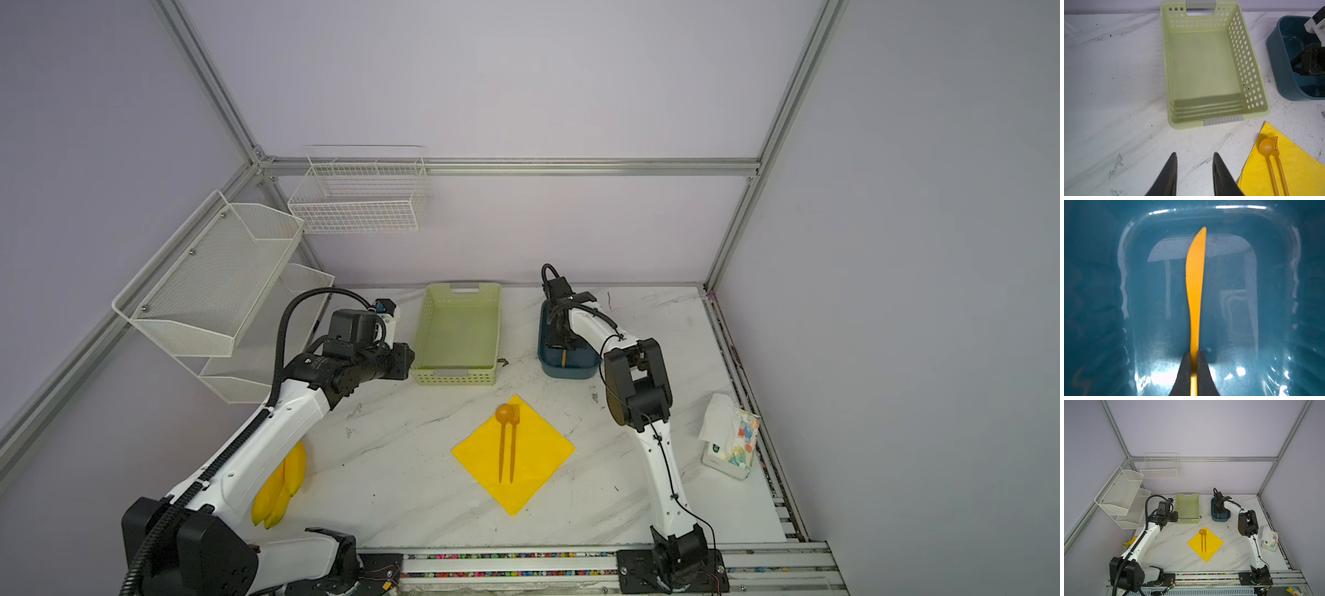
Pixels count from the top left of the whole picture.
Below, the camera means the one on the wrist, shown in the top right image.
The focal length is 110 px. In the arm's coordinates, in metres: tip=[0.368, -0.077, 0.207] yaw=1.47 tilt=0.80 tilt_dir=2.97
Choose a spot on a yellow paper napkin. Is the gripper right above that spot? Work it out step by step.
Yellow paper napkin: pixel (1293, 169)
Where the gripper would land: (1189, 145)
Error right in the picture ≈ 0.263 m
Error up in the picture ≈ -0.056 m
Picture right, in the arm's axes = (cos(yaw), sin(yaw)) = (cos(1.47), sin(1.47)) = (0.101, 0.995)
Picture up, in the arm's axes = (-sin(yaw), cos(yaw)) = (-0.995, 0.101)
Move = error right × picture right + error up × picture up = 0.263 × (0.101, 0.995) + (-0.056) × (-0.995, 0.101) = (0.082, 0.256) m
Goal = tip + move = (0.368, -0.077) + (0.082, 0.256) = (0.450, 0.179) m
Length of the move = √(0.082² + 0.256²) = 0.269 m
Lined up (within 0.02 m)? 0.269 ≥ 0.02, so no
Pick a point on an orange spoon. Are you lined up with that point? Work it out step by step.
Orange spoon: pixel (1267, 151)
Where the gripper would land: (1189, 145)
Error right in the picture ≈ 0.193 m
Error up in the picture ≈ -0.015 m
Picture right, in the arm's axes = (cos(yaw), sin(yaw)) = (cos(1.47), sin(1.47)) = (0.101, 0.995)
Picture up, in the arm's axes = (-sin(yaw), cos(yaw)) = (-0.995, 0.101)
Move = error right × picture right + error up × picture up = 0.193 × (0.101, 0.995) + (-0.015) × (-0.995, 0.101) = (0.034, 0.191) m
Goal = tip + move = (0.368, -0.077) + (0.034, 0.191) = (0.402, 0.114) m
Length of the move = √(0.034² + 0.191²) = 0.194 m
Lined up (within 0.02 m)? 0.194 ≥ 0.02, so no
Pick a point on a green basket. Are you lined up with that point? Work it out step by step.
Green basket: pixel (1211, 68)
Where the gripper would land: (1189, 145)
Error right in the picture ≈ 0.062 m
Error up in the picture ≈ 0.198 m
Picture right, in the arm's axes = (cos(yaw), sin(yaw)) = (cos(1.47), sin(1.47)) = (0.101, 0.995)
Picture up, in the arm's axes = (-sin(yaw), cos(yaw)) = (-0.995, 0.101)
Move = error right × picture right + error up × picture up = 0.062 × (0.101, 0.995) + 0.198 × (-0.995, 0.101) = (-0.191, 0.082) m
Goal = tip + move = (0.368, -0.077) + (-0.191, 0.082) = (0.177, 0.005) m
Length of the move = √((-0.191)² + 0.082²) = 0.208 m
Lined up (within 0.02 m)? 0.208 ≥ 0.02, so no
